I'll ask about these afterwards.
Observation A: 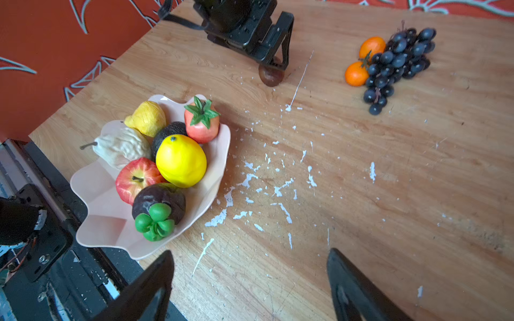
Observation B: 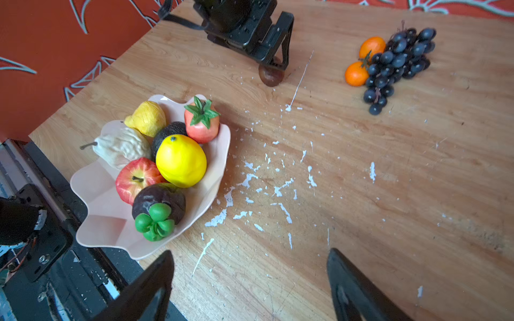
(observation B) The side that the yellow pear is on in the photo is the left.
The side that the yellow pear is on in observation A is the left.
